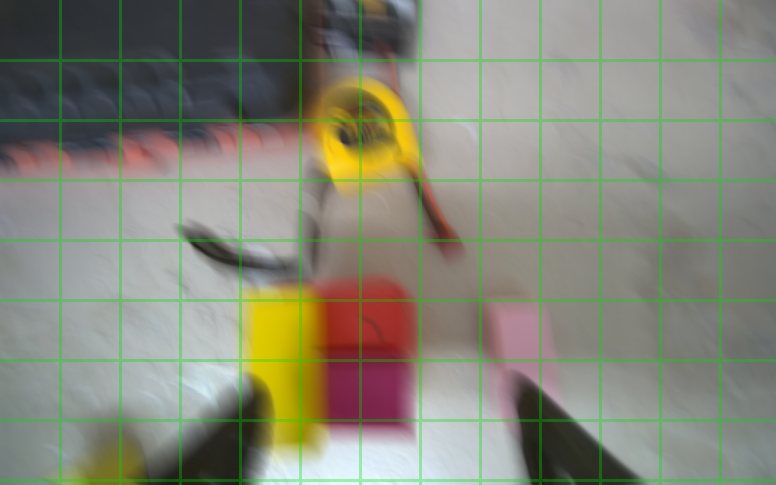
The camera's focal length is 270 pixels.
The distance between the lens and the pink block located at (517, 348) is 6 inches.
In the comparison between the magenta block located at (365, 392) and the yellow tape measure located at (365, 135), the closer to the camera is the magenta block.
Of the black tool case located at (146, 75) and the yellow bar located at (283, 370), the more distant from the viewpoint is the black tool case.
